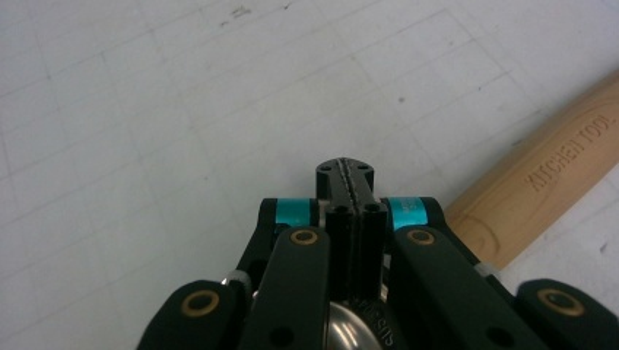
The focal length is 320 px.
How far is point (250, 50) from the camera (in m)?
0.136
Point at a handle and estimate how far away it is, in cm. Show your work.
Position in the image: (555, 181)
Edges: (526, 139), (577, 198)
Size in the image = √((577 - 526)² + (198 - 139)²) = 78 px
Physical size ≈ 2.5 cm
Distance from the camera = focal length · physical size / size in the image = 320 · 2.5 / 78 = 10.3 cm
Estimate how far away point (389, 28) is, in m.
0.135
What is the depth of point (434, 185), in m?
0.111
